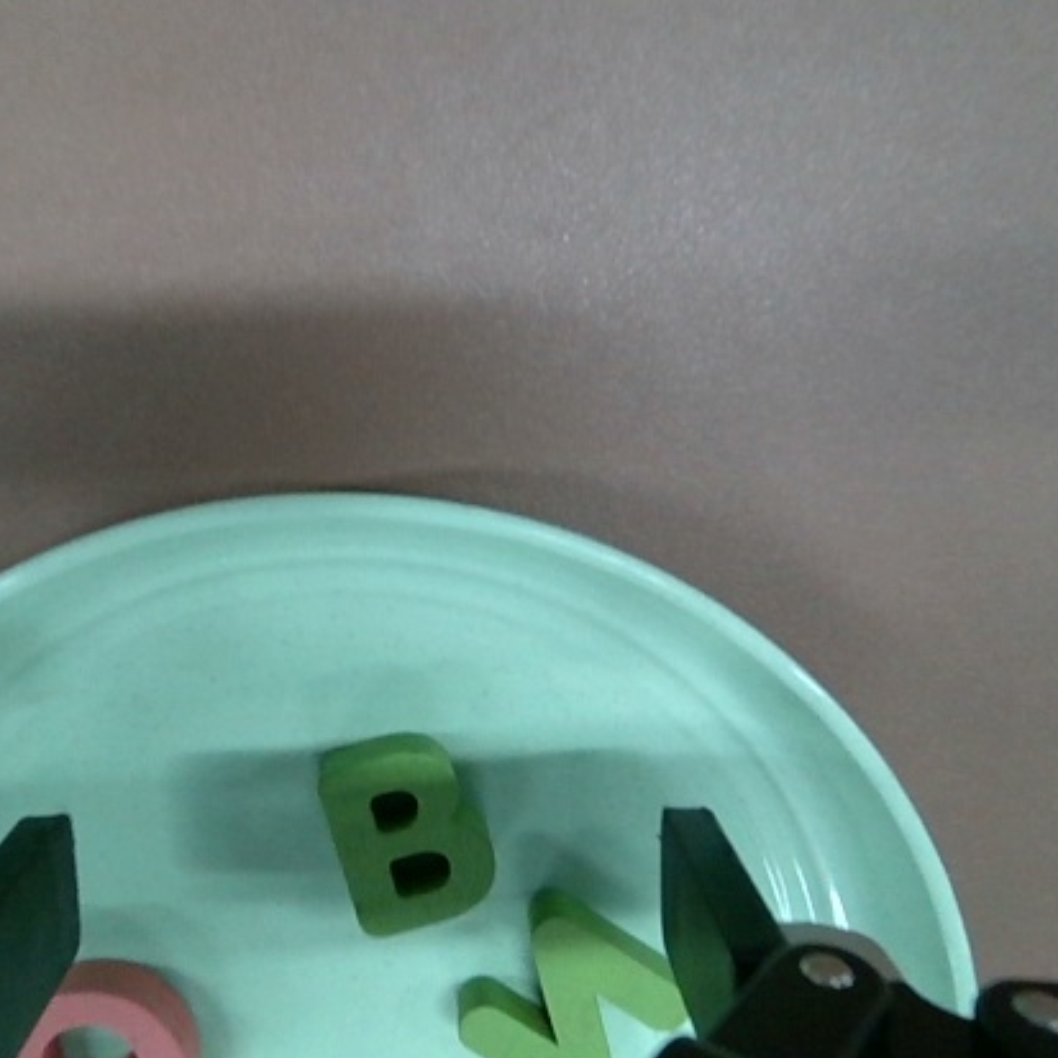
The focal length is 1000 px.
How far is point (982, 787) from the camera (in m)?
0.173
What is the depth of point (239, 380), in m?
0.159
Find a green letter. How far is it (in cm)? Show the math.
Location: (413, 846)
Edge pixels: (380, 739), (436, 920)
Size in pixels = sqrt((436 - 380)^2 + (920 - 739)^2) = 189 px
Real size ≈ 3.1 cm
Distance from the camera = focal length * real size / size in pixels = 1000 * 3.1 / 189 = 16.4 cm
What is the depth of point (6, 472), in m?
0.161
